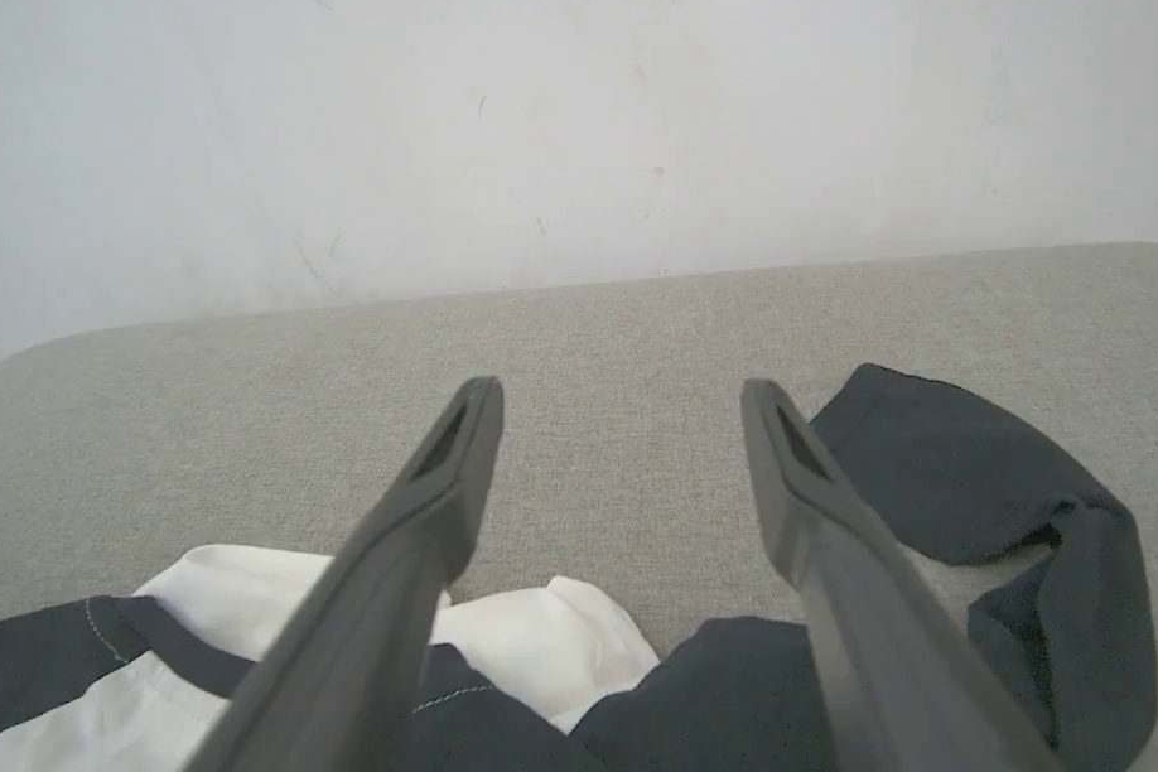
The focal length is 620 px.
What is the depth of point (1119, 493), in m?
0.269
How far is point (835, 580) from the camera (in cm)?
7.4
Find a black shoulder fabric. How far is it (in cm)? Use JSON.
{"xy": [973, 486], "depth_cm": 26.9}
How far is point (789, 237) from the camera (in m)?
0.625
